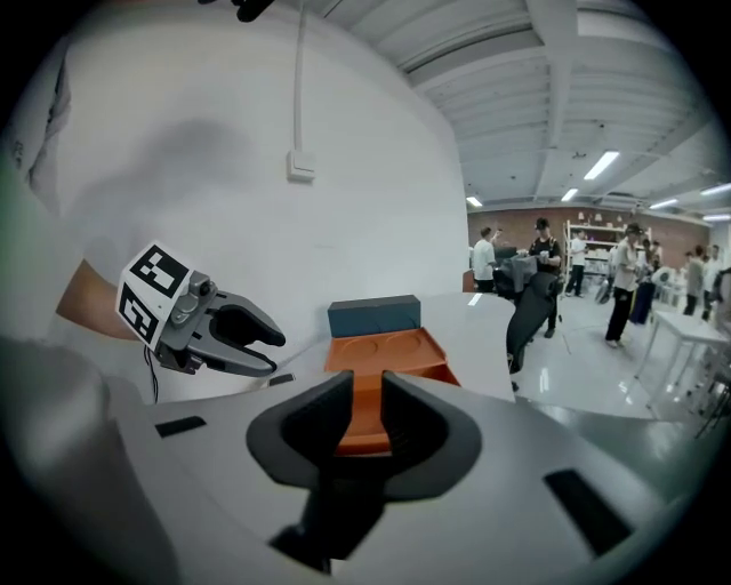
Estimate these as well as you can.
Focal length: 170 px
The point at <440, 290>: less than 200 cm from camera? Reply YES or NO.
YES
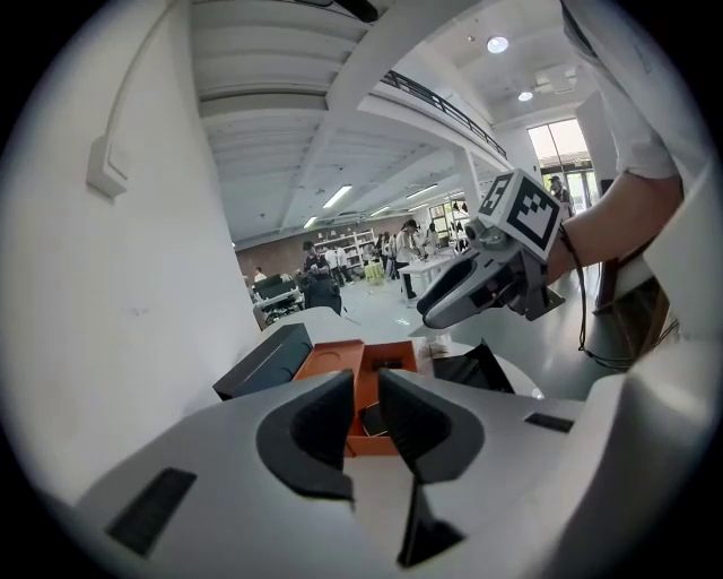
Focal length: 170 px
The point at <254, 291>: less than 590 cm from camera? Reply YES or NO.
YES
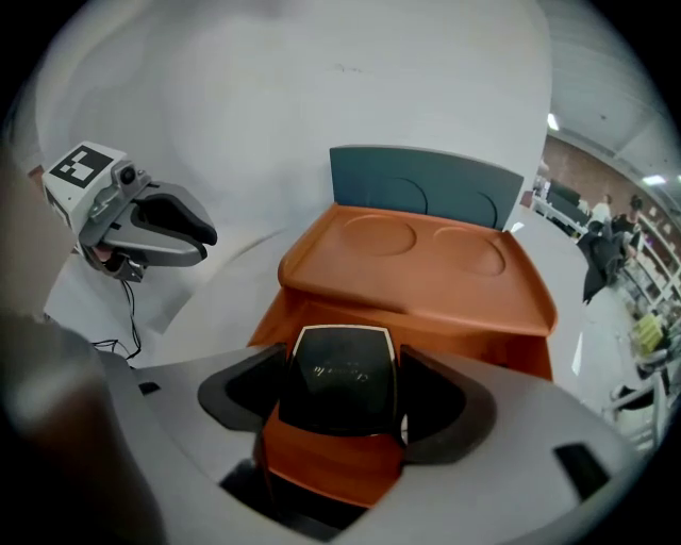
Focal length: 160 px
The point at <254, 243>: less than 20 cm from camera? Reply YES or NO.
NO
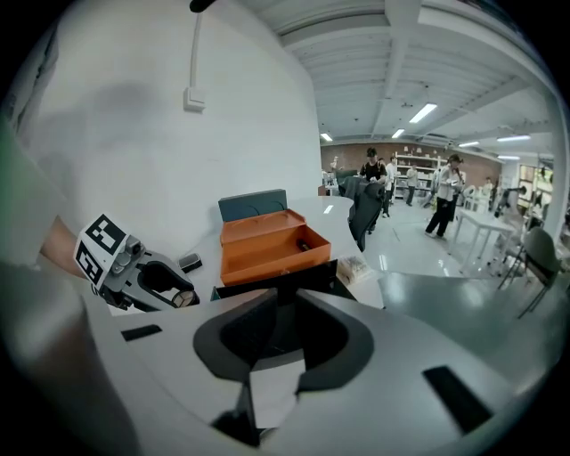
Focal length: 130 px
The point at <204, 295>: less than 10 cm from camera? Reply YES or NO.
NO
